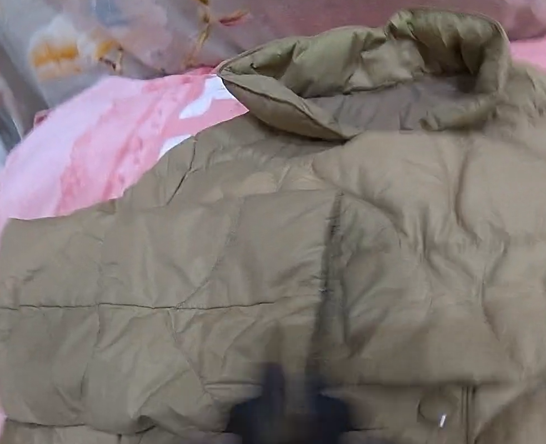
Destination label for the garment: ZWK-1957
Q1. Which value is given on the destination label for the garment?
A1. The destination label gives the value ZWK-1957.

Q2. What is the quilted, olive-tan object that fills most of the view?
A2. It is a padded jacket.

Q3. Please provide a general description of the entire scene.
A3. A quilted olive-tan garment with a raised collar is laid out with one sleeve folded across its front. Beneath and behind it are pink and white fabric and a pale material with a floral pattern. A blurred dark gripper is visible at the bottom edge of the photo.

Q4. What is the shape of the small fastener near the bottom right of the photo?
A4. The small fastener is round.

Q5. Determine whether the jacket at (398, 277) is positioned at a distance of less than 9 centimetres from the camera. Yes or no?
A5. No.

